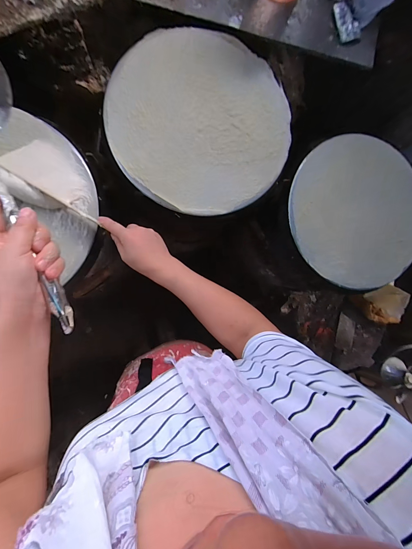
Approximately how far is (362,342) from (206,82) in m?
1.07

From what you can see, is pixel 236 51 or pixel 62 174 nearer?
pixel 62 174

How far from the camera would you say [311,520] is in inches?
5.83

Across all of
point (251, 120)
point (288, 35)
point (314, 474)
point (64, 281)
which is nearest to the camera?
point (314, 474)

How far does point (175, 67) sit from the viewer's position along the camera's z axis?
0.50 meters

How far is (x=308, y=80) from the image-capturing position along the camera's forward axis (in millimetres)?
872

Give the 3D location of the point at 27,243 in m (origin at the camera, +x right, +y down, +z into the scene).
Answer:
(-0.187, -0.032, 0.264)

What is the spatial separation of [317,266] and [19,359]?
574mm

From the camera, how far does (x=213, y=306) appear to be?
39.9 cm

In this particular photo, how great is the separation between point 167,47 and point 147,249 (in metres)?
0.41

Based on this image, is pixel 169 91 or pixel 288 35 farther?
pixel 288 35

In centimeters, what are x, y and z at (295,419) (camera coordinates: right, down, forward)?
(7.3, 11.9, 20.4)

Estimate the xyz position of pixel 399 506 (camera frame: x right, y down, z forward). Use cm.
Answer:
(11.5, 13.9, 14.7)

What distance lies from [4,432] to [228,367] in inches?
9.38

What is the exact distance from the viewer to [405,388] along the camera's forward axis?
1.14 meters

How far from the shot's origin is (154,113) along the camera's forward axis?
1.597 feet

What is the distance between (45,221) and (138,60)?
0.35m

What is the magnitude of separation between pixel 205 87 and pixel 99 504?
2.048 ft

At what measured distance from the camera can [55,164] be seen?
469 millimetres

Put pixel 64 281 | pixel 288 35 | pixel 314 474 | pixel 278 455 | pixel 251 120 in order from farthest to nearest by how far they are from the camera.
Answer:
pixel 288 35, pixel 251 120, pixel 64 281, pixel 278 455, pixel 314 474

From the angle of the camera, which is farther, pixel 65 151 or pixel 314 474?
pixel 65 151

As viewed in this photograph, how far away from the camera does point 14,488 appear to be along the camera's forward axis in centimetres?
24.0

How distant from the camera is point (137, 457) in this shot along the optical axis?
0.780 feet
